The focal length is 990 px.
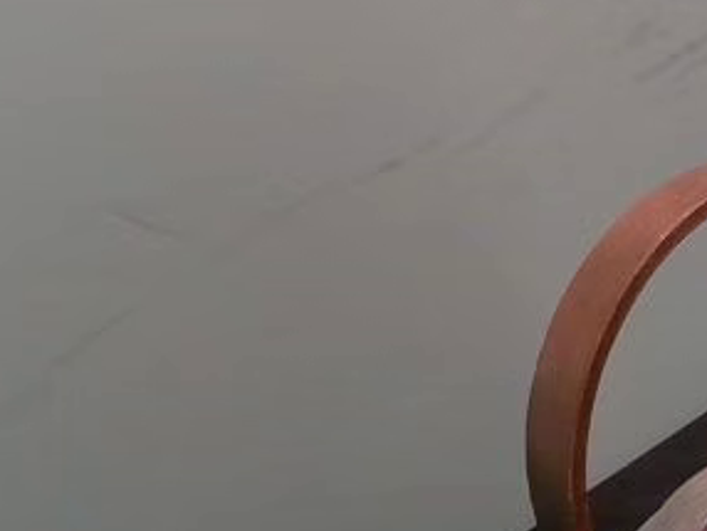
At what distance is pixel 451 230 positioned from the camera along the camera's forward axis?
0.426 m

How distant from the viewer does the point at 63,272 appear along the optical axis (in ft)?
1.325

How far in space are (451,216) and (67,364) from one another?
170 mm

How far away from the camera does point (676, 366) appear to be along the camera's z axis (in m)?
0.464

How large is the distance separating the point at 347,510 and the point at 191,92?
20.0 centimetres

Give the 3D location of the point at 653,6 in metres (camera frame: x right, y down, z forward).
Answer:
(0.133, -0.115, 0.417)

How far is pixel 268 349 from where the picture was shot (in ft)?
1.403

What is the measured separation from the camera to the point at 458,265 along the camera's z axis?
1.416 feet

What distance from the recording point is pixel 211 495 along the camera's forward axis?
0.443 m

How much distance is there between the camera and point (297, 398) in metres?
0.436

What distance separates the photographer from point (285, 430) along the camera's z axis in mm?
440

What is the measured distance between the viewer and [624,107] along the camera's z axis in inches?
16.84

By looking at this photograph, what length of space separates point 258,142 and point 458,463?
0.575 feet

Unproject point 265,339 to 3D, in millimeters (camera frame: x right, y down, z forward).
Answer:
(-36, 31, 426)

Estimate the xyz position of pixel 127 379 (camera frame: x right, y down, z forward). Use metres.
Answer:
(-0.093, 0.046, 0.421)

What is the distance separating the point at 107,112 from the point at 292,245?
0.092 m

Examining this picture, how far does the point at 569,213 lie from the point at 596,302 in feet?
0.853
